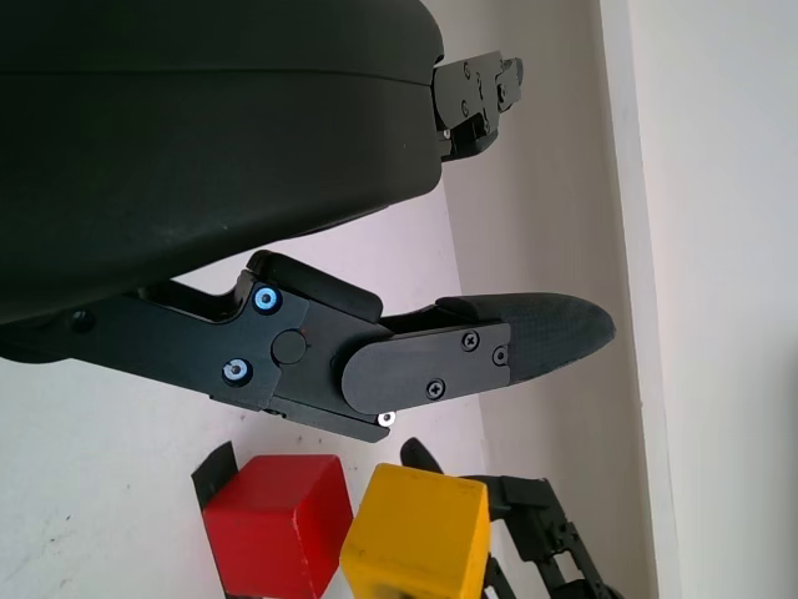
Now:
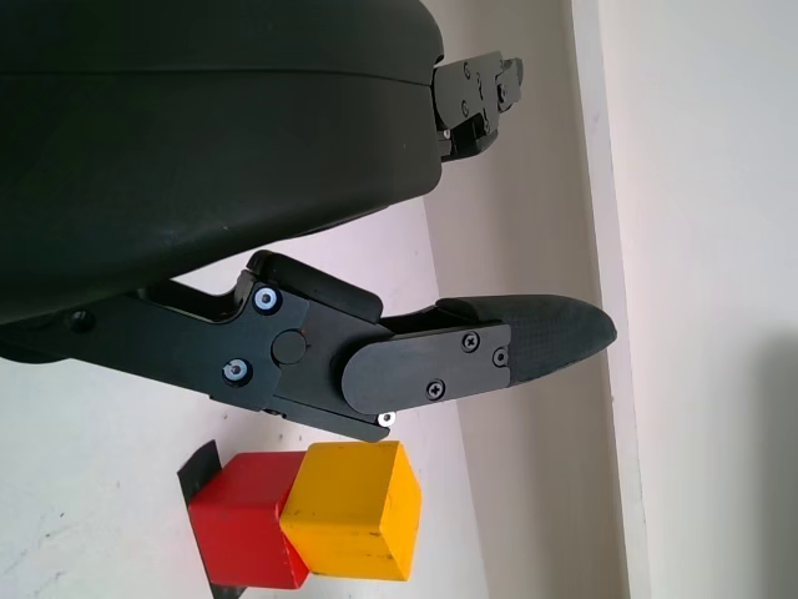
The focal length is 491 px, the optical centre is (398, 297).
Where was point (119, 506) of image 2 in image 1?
[129, 509]
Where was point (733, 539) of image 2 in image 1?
[772, 554]
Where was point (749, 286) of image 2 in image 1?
[789, 286]
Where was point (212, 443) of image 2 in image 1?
[228, 445]
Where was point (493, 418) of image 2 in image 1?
[515, 423]
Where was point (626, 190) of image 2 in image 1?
[656, 186]
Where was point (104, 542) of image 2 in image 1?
[112, 548]
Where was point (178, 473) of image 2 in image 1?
[193, 475]
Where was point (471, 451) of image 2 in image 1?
[493, 456]
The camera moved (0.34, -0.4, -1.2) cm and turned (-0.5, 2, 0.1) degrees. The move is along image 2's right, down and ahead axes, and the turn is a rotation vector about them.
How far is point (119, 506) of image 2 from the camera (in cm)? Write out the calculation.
Same point in image 1: (129, 509)
Lens distortion: small
Corrected for the turn = (129, 509) rotated by (0.5, -2, -0.1) degrees = (108, 509)
Disparity in x = 108 - 119 = -11 px
Pixels from centre = 108 - 398 = -290 px
Depth = (focal length · move right - pixels from centre · move ahead) / disparity = (491 · 0.34 - (-290) · (-1.2)) / (-11) = (166.94 - 348) / (-11) = -181.06 / (-11) = 16.5 cm
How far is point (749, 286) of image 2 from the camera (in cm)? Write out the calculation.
Same point in image 1: (789, 286)
Lens distortion: small
Corrected for the turn = (789, 286) rotated by (0.5, -2, -0.1) degrees = (762, 281)
Disparity in x = 762 - 749 = 13 px
Pixels from centre = 762 - 398 = 364 px
Depth = (focal length · move right - pixels from centre · move ahead) / disparity = (491 · 0.34 - 364 · (-1.2)) / 13 = (166.94 - (-436.8)) / 13 = 603.74 / 13 = 46.4 cm
